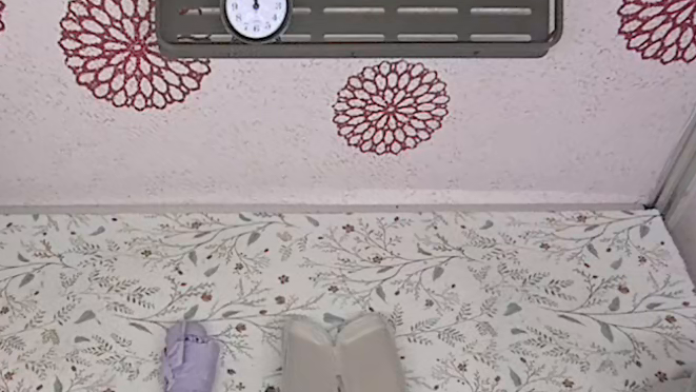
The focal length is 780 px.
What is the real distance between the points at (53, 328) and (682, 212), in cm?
99.2
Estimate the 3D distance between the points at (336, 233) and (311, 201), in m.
0.09
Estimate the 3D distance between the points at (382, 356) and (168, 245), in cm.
37.6
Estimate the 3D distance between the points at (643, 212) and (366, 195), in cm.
43.8
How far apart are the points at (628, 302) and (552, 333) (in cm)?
13.3
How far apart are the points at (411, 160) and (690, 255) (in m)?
0.46
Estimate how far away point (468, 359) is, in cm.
106.8
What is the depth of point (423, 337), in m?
1.09
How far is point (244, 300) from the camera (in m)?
1.13
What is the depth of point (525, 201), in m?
1.28
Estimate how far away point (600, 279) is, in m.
1.16
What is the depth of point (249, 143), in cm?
119.8
